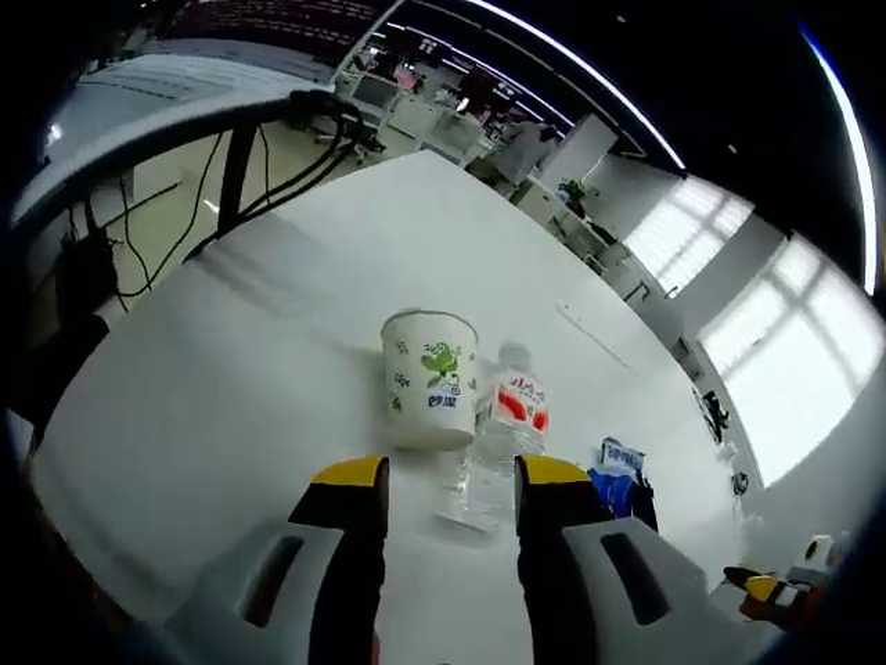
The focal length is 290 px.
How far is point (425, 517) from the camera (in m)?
0.164
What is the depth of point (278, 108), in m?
0.123
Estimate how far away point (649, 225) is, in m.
3.735
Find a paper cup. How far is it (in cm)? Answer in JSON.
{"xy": [429, 347], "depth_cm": 18.0}
